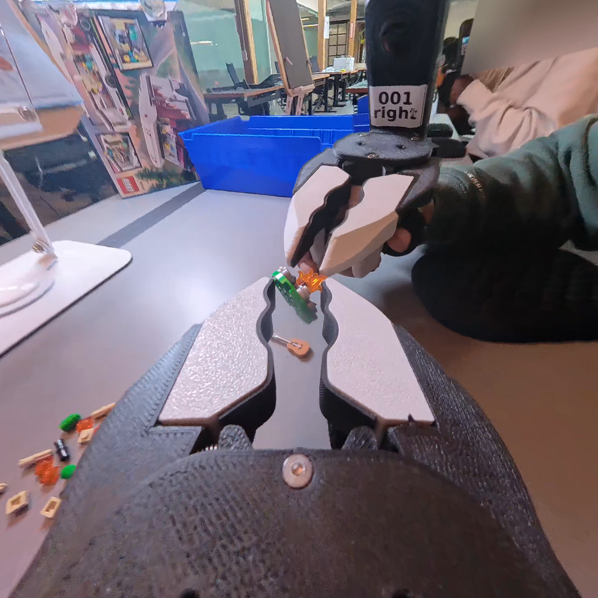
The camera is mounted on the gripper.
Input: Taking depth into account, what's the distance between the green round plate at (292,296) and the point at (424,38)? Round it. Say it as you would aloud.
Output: seven inches
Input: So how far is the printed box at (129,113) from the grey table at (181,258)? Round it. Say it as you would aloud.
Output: thirteen inches
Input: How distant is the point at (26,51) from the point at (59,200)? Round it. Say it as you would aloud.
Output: one hundred seven inches
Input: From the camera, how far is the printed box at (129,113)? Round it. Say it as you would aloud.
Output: eighteen inches
